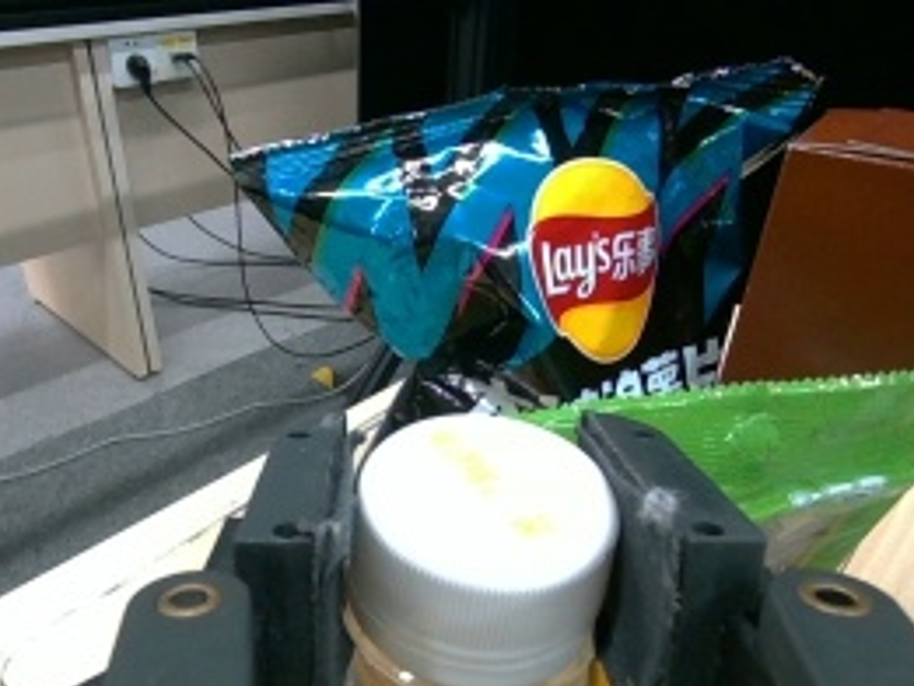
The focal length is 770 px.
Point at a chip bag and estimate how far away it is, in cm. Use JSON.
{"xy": [513, 222], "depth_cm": 19.7}
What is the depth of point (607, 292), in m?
0.213
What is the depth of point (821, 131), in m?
0.202
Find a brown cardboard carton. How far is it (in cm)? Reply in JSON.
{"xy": [894, 176], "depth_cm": 18.4}
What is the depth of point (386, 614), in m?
0.081
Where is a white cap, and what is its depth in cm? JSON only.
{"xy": [488, 530], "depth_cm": 8.1}
